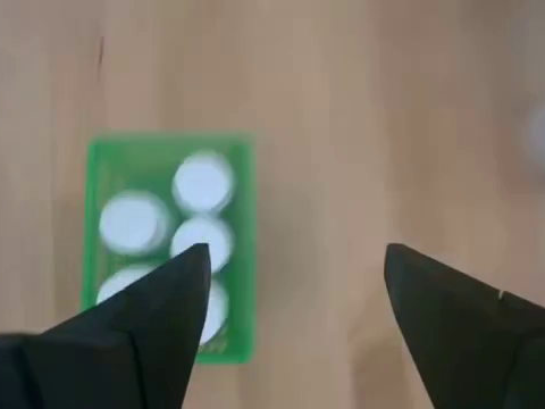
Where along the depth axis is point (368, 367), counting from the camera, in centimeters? 30.2
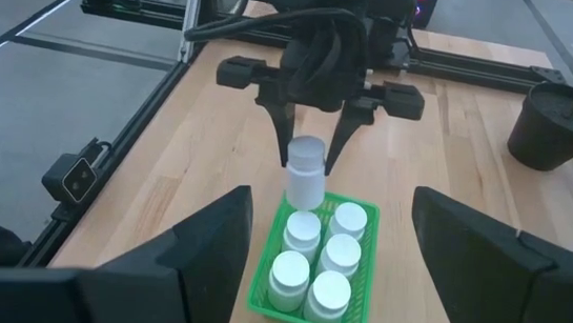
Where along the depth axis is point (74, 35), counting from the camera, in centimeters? 219.7
